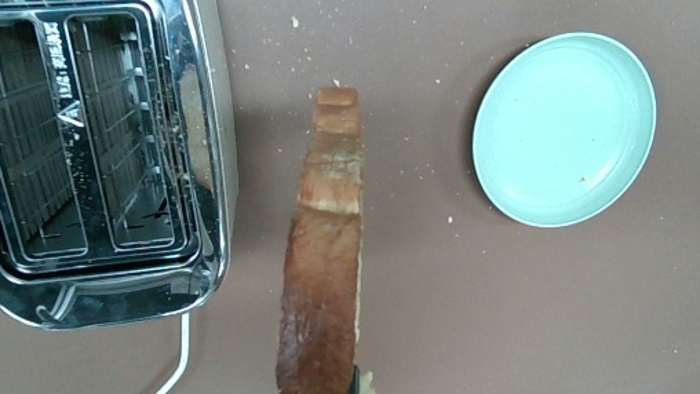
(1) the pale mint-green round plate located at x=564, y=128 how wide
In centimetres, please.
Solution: 20.1 cm
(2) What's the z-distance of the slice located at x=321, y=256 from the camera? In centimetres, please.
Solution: 13.2 cm
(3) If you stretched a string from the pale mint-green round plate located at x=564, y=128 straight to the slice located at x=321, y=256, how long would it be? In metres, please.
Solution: 0.482 m
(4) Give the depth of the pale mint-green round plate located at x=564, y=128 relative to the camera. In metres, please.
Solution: 0.551 m
